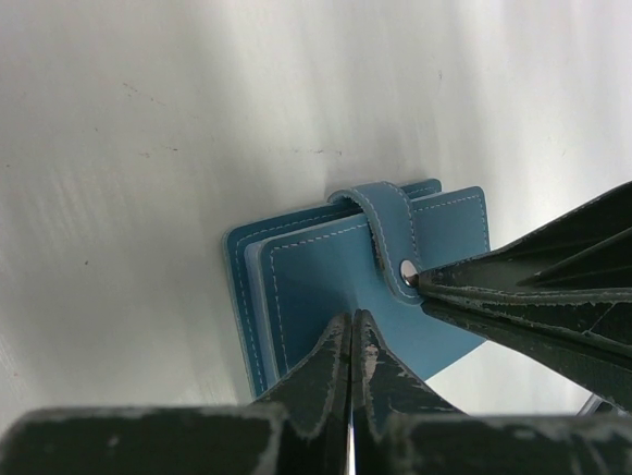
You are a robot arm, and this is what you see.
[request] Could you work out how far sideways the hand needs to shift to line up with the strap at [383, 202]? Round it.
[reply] I'd say 1 centimetre to the right.
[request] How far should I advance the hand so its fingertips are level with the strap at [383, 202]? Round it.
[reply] Approx. 3 centimetres.
